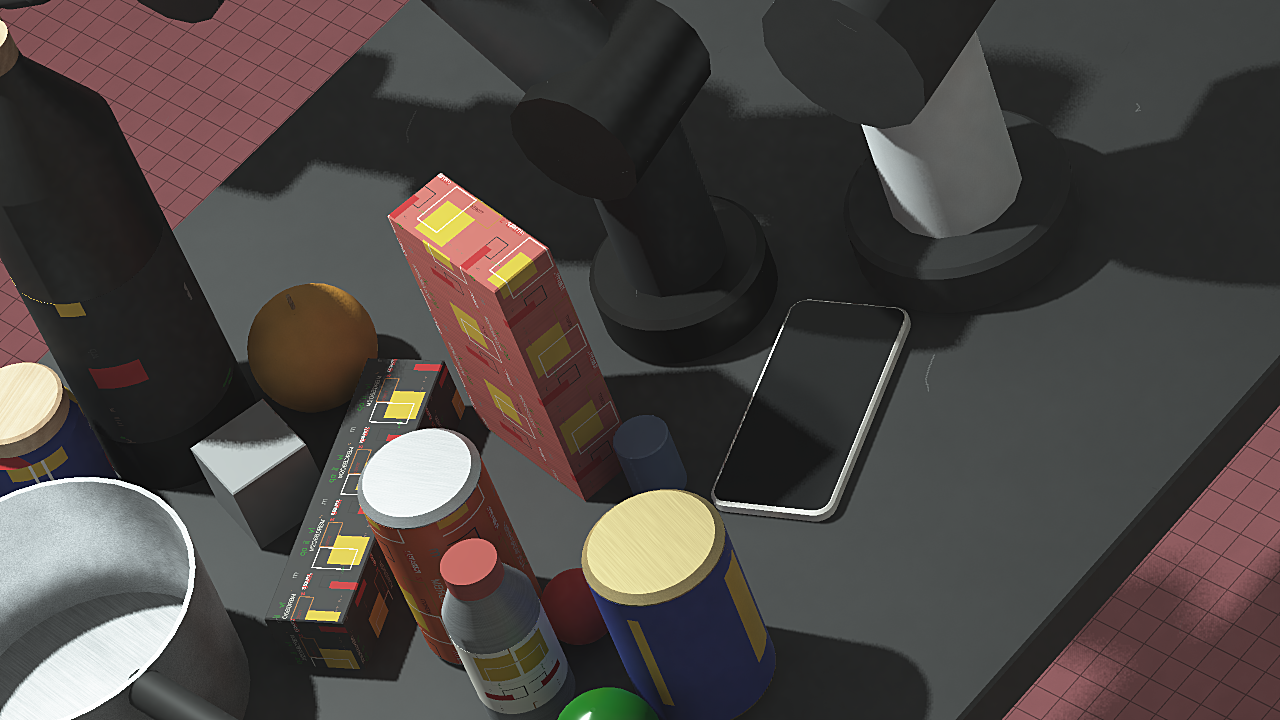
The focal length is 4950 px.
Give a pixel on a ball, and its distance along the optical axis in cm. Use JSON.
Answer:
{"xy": [573, 608], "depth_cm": 254.5}

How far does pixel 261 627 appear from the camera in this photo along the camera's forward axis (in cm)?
264.3

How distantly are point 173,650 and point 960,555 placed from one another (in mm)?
406

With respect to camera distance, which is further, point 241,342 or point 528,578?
point 241,342

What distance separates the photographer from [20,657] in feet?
8.763

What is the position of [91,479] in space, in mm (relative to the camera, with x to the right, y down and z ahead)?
(-290, 63, 2615)

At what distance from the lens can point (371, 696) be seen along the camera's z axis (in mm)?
2589

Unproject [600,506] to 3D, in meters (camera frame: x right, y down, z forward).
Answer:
(-0.021, 0.078, 2.634)

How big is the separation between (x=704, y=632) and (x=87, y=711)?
318 mm

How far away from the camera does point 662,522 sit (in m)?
2.464

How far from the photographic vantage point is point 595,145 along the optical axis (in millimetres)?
2568

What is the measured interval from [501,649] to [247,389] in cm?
31.4

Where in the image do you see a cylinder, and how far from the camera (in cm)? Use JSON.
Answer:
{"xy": [648, 455], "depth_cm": 259.5}

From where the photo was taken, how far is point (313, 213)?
2846 mm

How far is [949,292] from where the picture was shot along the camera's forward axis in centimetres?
264.0

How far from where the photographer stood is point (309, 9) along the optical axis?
14.555ft

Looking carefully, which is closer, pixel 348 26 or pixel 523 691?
pixel 523 691

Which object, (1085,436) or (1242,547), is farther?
(1242,547)

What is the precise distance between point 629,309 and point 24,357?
5.398 feet
